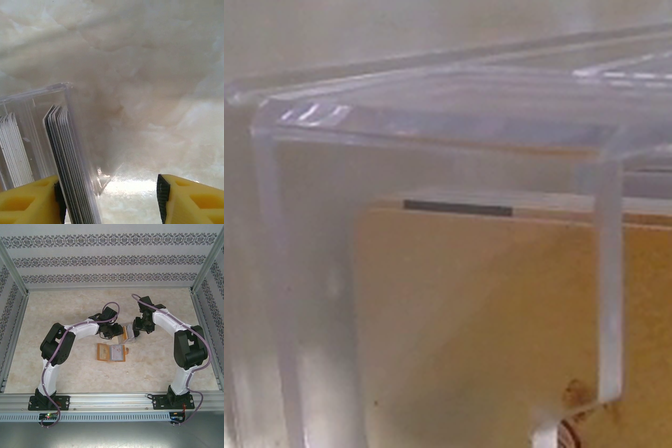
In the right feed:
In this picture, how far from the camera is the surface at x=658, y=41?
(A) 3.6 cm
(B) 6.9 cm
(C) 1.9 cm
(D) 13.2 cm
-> D
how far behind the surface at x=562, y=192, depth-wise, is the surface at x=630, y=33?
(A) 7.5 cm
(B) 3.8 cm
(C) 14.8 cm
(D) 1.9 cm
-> B
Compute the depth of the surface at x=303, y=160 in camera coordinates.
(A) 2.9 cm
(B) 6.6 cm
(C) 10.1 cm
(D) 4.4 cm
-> C
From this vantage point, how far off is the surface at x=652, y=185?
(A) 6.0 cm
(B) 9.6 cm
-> B
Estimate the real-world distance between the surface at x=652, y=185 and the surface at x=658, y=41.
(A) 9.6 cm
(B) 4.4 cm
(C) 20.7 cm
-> B
